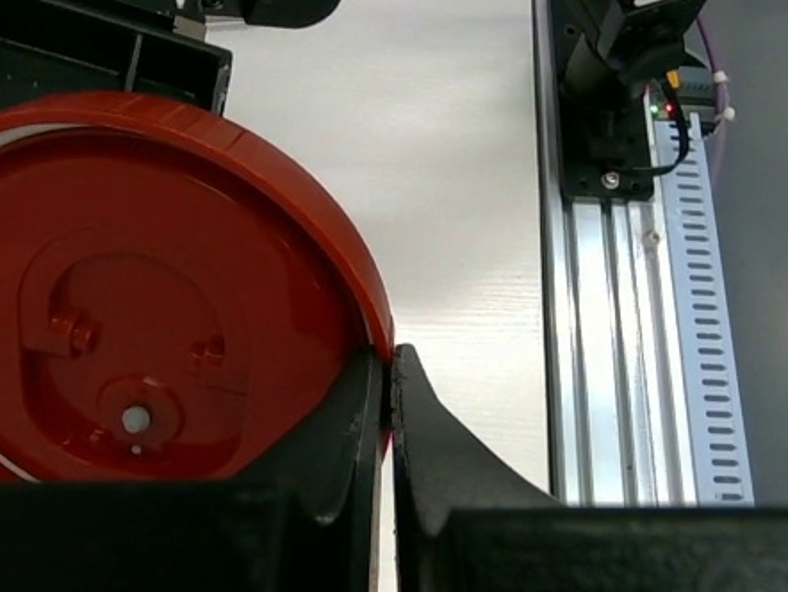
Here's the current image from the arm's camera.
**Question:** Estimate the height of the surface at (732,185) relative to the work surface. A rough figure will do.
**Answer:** 0 mm

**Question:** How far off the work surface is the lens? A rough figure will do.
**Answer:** 470 mm

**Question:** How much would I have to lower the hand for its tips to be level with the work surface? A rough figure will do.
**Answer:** 323 mm

